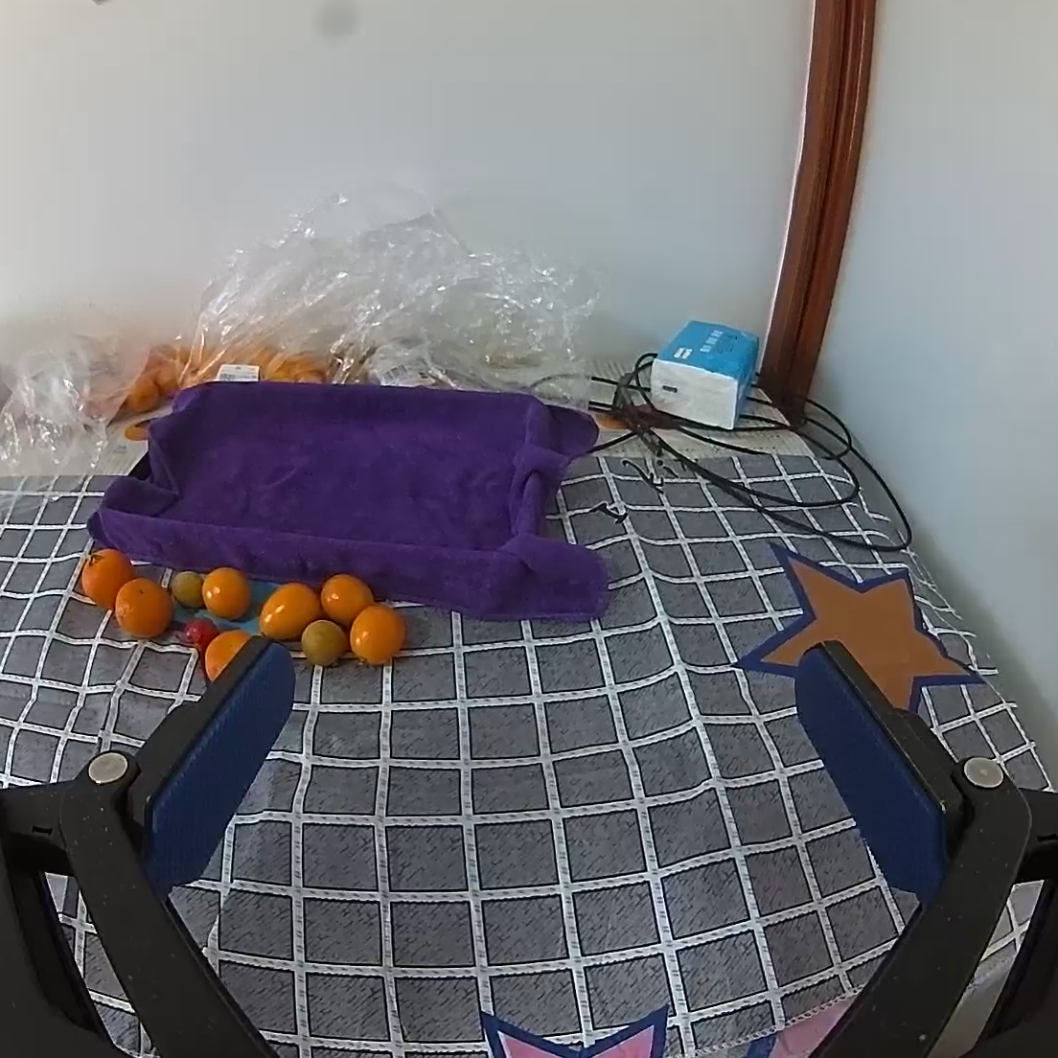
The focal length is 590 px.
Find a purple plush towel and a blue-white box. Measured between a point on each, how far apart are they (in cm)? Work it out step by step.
Purple plush towel: pixel (425, 493), depth ≈ 44.7 cm
Blue-white box: pixel (701, 377), depth ≈ 54.8 cm
Difference in the image plane ≈ 26.5 cm
Depth difference = 54.8 − 44.7 = 10.1 cm
Distance = √(difference in the image plane² + depth difference²) = √(26.5² + 10.1²) = 28.4 cm
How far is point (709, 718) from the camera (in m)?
0.291
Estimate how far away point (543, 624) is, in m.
0.359
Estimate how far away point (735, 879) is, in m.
0.220
